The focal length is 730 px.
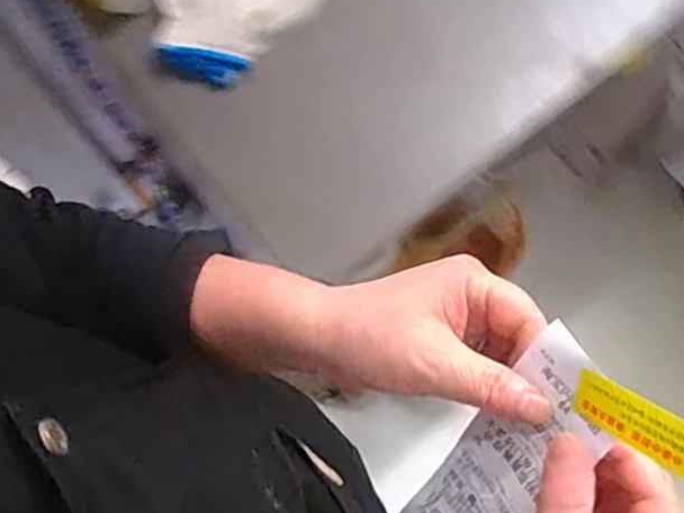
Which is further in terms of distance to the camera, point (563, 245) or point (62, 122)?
point (563, 245)

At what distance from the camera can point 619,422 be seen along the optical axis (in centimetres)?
28.1

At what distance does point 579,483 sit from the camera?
278 millimetres

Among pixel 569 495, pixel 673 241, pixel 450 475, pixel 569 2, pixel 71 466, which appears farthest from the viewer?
pixel 673 241

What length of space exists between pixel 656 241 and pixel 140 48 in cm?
111.2

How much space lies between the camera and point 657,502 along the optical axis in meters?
0.283

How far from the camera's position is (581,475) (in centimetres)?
27.9

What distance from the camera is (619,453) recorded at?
0.965 ft

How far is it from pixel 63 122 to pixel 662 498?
3.233 feet

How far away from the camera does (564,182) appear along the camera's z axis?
1.401 meters

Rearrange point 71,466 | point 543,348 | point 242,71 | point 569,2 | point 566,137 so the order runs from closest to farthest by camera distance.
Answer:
point 71,466, point 543,348, point 242,71, point 569,2, point 566,137

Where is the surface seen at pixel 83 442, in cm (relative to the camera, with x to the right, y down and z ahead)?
(-8.9, 6.4, 25.3)

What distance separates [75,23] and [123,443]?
32.31 inches

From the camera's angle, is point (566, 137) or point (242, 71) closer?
point (242, 71)

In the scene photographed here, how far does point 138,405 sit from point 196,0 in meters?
0.507

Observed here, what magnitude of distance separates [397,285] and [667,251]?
1249mm

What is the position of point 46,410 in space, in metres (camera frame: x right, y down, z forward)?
(-0.099, 0.052, 0.247)

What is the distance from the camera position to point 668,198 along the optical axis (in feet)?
4.577

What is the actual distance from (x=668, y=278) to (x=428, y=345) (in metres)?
1.272

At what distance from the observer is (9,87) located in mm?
993

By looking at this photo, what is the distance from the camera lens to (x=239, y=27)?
68.1cm

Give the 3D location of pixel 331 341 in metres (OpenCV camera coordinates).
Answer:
(-0.004, 0.038, 0.326)
